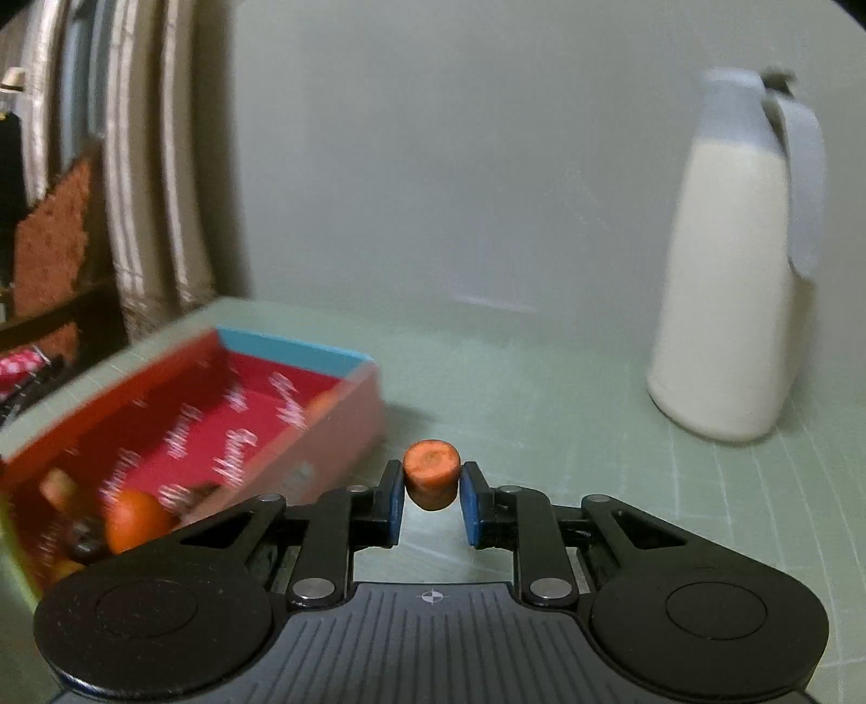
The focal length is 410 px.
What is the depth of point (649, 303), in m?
0.367
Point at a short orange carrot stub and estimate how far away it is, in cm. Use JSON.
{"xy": [432, 481], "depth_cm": 11.6}
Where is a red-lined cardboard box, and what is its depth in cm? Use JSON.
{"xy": [335, 428], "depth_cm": 21.8}
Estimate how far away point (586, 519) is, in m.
0.081
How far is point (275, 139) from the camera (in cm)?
47.6
